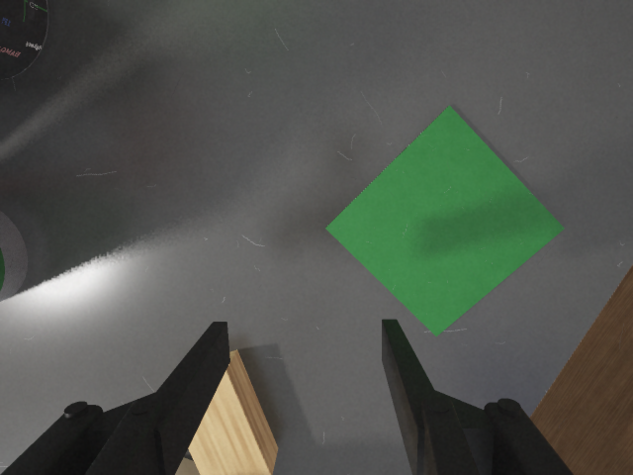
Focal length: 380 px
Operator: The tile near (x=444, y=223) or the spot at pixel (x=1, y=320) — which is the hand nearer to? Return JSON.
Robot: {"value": "tile near (x=444, y=223)"}
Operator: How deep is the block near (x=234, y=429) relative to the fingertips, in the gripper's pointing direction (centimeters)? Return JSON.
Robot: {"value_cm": 4.9}
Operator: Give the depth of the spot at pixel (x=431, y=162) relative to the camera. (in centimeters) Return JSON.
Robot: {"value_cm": 18.6}
